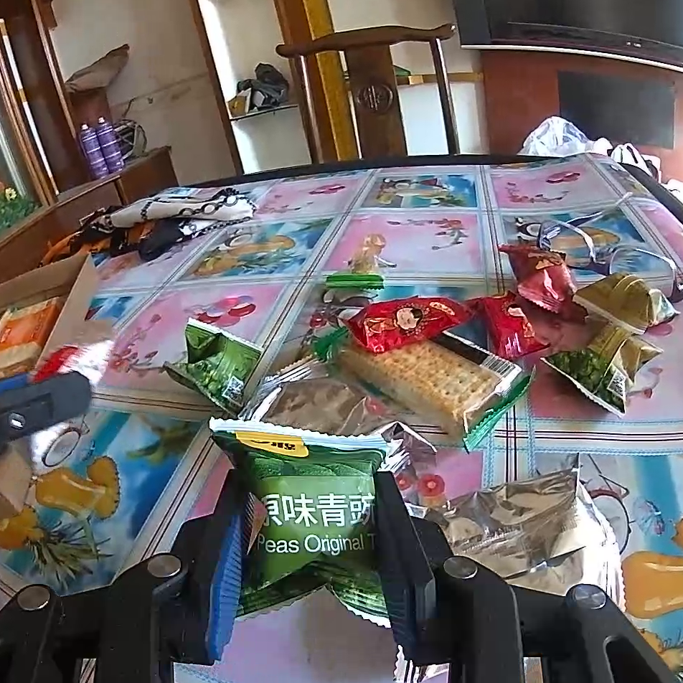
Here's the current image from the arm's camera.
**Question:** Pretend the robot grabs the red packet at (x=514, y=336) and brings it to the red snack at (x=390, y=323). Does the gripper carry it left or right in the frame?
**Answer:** left

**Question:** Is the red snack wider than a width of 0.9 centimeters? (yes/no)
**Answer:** yes

